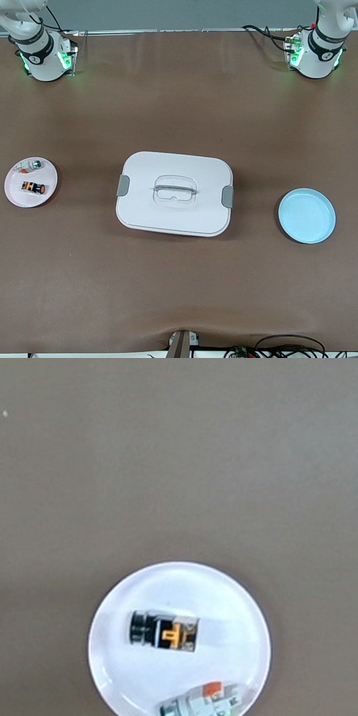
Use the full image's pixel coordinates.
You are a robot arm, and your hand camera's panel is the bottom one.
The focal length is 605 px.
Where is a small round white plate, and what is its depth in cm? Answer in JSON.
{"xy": [235, 615], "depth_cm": 61.2}
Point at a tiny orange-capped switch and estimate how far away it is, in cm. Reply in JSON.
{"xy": [167, 631], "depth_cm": 58.9}
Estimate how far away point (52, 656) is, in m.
0.635
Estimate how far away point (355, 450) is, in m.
0.582
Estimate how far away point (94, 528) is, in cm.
60.7
